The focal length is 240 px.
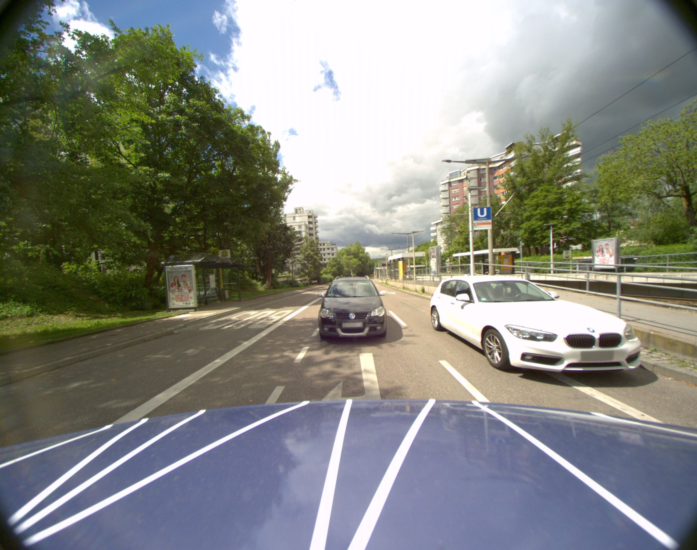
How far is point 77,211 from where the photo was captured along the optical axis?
252 inches

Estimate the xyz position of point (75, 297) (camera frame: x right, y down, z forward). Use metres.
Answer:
(-13.62, 1.00, 12.13)

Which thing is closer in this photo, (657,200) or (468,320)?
(468,320)

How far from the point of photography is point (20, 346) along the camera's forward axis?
6.44 metres

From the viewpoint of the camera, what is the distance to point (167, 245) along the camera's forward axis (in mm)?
16548

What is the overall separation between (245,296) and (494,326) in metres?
21.0

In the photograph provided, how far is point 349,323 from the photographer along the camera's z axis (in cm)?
539

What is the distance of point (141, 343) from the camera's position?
6467 mm

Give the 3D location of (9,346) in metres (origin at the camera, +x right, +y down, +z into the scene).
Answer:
(-9.12, 1.83, 6.55)

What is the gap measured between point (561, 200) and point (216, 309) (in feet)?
166

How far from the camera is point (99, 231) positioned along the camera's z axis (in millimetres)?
7979

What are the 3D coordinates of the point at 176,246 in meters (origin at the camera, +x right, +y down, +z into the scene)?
(-11.73, -2.09, 16.57)

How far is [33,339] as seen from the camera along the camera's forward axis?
23.6 ft

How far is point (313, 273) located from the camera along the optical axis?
48628 mm

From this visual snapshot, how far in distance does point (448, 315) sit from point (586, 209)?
50.7 m

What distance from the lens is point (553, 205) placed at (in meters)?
41.9

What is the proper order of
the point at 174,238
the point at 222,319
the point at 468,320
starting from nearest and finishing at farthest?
1. the point at 468,320
2. the point at 222,319
3. the point at 174,238

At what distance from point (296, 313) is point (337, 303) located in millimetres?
5737

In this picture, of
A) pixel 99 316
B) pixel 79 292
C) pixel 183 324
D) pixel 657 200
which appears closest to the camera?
pixel 183 324

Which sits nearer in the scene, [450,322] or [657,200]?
[450,322]

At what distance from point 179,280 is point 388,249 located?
69.8 metres

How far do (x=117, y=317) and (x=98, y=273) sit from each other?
5.55m

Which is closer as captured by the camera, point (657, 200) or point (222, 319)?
point (222, 319)
